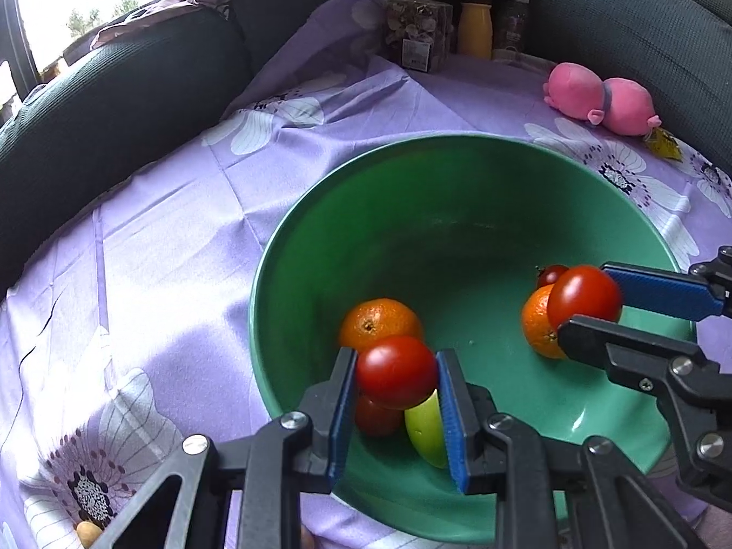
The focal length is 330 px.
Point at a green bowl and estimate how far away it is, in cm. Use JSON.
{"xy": [447, 225], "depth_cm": 22.4}
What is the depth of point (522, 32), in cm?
48.2
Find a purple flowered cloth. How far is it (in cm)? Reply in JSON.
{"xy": [125, 360], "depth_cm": 15.7}
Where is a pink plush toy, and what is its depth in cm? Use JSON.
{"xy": [617, 104], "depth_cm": 35.0}
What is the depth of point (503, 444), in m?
0.071
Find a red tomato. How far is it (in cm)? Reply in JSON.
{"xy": [395, 372], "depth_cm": 10.4}
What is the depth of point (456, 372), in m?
0.103
